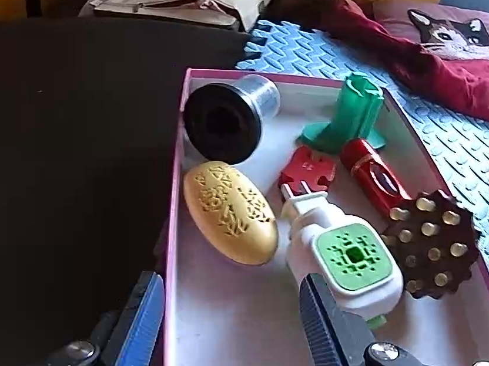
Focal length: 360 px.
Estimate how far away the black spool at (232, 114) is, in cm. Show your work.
True size ≈ 5.5 cm
Edges: (226, 83), (243, 162)
Size in the image = √((243 - 226)² + (162 - 83)²) = 81 px
Depth = focal length × true size / size in the image = 360 × 5.5 / 81 = 24.4 cm
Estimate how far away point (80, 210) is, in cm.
24.1
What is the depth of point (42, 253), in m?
0.21
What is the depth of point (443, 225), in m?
0.17
